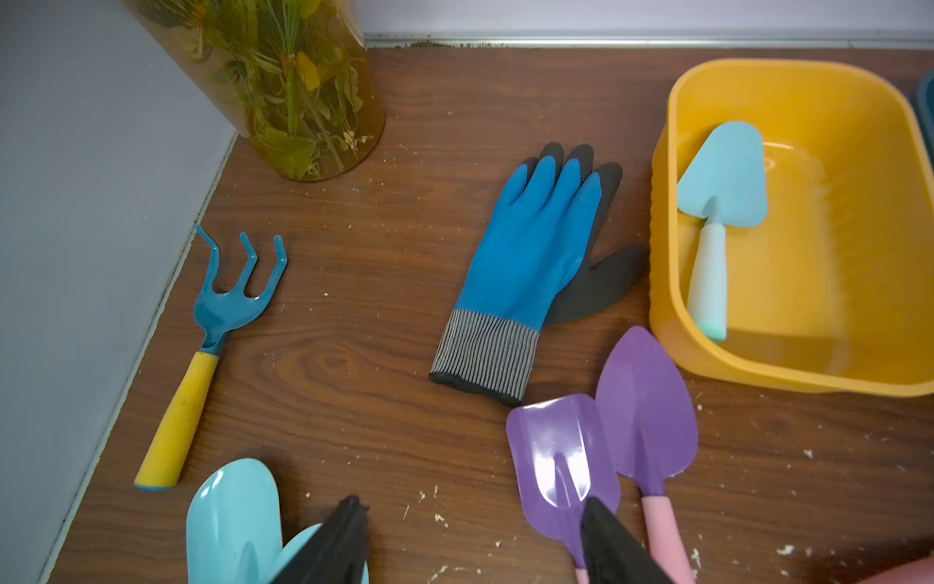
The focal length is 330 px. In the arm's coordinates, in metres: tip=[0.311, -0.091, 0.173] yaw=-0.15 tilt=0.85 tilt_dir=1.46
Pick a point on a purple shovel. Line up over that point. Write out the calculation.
Purple shovel: pixel (643, 398)
Going straight down, the gripper lands at: (479, 470)
Offset right in the image ~ 0.125 m
Offset up in the image ~ 0.046 m
Image right, in the arm's axes = (cos(yaw), sin(yaw)) = (cos(-0.15), sin(-0.15)) = (0.989, -0.149)
Image up, in the arm's axes = (-sin(yaw), cos(yaw)) = (0.149, 0.989)
Move = offset right * image right + offset up * image up = 0.125 * (0.989, -0.149) + 0.046 * (0.149, 0.989) = (0.130, 0.027) m
Goal = tip + move = (0.311, -0.091) + (0.130, 0.027) = (0.441, -0.064) m
Distance to move = sqrt(0.130**2 + 0.027**2) = 0.133 m
Lined up to begin with (within 0.02 m)? 0.133 >= 0.02, so no
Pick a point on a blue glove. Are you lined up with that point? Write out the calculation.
Blue glove: pixel (533, 246)
Going straight down, the gripper lands at: (479, 470)
Offset right in the image ~ 0.052 m
Offset up in the image ~ 0.167 m
Image right, in the arm's axes = (cos(yaw), sin(yaw)) = (cos(-0.15), sin(-0.15)) = (0.989, -0.149)
Image up, in the arm's axes = (-sin(yaw), cos(yaw)) = (0.149, 0.989)
Move = offset right * image right + offset up * image up = 0.052 * (0.989, -0.149) + 0.167 * (0.149, 0.989) = (0.076, 0.157) m
Goal = tip + move = (0.311, -0.091) + (0.076, 0.157) = (0.387, 0.066) m
Distance to move = sqrt(0.076**2 + 0.157**2) = 0.174 m
Lined up (within 0.02 m)? 0.174 >= 0.02, so no
